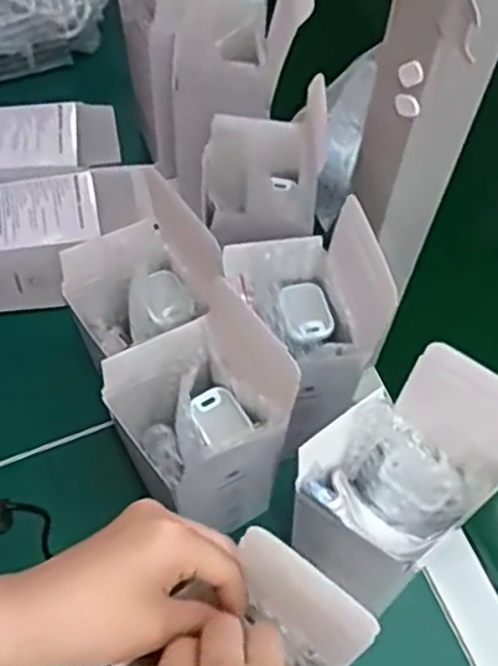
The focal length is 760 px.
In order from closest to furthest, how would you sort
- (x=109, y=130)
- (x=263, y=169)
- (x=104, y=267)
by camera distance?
(x=104, y=267) → (x=263, y=169) → (x=109, y=130)

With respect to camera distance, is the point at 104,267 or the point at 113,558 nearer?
the point at 113,558

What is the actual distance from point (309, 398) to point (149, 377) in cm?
10.0

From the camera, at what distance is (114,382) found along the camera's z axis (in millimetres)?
433

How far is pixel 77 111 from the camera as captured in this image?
2.194ft

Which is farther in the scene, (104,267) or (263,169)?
(263,169)

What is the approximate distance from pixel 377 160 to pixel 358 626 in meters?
0.234

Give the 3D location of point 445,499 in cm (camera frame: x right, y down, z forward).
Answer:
(10.5, 9.0, 40.9)

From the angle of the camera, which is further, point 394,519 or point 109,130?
point 109,130

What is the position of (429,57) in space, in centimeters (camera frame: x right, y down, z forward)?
(7.7, -11.8, 33.4)

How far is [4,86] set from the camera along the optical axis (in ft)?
2.536

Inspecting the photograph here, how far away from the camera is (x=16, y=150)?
25.47 inches

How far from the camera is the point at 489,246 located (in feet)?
3.324

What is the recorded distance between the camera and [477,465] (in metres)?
0.404

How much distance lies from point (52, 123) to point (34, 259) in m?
0.134

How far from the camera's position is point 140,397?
0.454m

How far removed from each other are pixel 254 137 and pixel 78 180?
186 mm

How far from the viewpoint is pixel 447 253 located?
3.402ft

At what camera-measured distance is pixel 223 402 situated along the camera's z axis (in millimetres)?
441

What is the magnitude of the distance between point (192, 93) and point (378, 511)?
34.6 centimetres

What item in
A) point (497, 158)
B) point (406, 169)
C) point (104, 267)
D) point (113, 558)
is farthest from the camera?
point (497, 158)

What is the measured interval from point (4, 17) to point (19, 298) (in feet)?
0.928

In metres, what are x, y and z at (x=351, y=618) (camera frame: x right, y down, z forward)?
(0.043, 0.119, 0.315)
